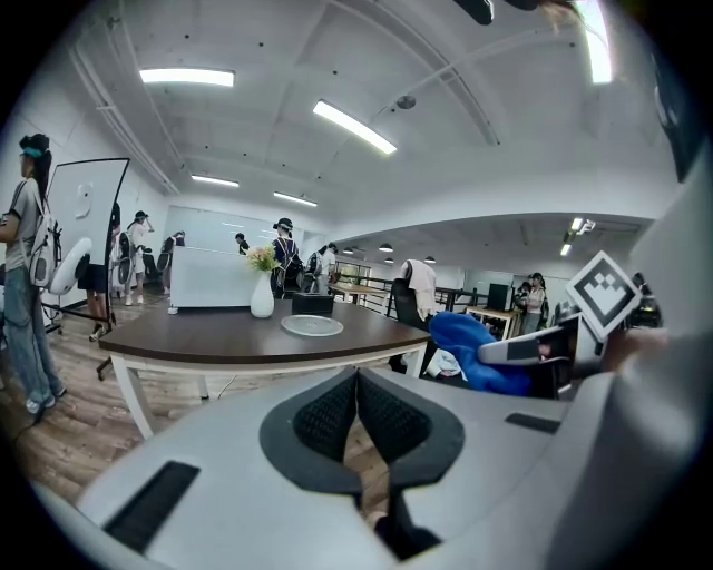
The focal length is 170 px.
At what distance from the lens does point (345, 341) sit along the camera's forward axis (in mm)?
582

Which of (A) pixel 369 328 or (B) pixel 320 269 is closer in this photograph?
(A) pixel 369 328

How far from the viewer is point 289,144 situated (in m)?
3.01

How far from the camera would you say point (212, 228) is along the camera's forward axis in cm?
380.3

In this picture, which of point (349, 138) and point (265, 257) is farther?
point (349, 138)

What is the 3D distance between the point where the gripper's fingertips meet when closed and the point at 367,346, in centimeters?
47.6

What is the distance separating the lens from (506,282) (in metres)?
3.83

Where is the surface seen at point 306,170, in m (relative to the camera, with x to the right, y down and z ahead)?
(-1.318, -3.134, 4.020)

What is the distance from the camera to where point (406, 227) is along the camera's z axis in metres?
3.48

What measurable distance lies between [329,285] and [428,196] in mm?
2678

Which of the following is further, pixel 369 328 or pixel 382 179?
pixel 382 179

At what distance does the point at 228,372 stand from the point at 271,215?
5627 millimetres

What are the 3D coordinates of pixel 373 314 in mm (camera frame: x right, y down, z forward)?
(123, 197, 1087)

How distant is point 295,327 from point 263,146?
4.62 m

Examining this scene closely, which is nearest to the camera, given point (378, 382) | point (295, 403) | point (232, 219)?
point (295, 403)

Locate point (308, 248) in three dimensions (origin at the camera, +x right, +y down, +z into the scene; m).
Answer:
(-1.695, -1.298, 5.891)

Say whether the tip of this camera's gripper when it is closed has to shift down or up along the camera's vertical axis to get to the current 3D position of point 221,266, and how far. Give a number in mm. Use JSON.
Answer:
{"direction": "up", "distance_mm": 132}

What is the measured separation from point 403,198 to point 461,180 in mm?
1311

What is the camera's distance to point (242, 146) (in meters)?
2.91

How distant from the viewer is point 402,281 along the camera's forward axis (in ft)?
3.72

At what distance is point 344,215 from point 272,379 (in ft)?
16.93

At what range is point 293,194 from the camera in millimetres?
4909

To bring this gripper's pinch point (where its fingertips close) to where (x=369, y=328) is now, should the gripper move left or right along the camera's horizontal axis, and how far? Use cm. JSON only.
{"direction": "right", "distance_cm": 5.9}

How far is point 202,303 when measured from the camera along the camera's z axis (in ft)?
1.86

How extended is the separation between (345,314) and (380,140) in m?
2.28

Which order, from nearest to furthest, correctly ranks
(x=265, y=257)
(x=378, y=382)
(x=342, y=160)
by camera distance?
(x=378, y=382) → (x=265, y=257) → (x=342, y=160)

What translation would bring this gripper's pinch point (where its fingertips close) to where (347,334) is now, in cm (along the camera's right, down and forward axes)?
(-3.9, 14.5, 54.1)
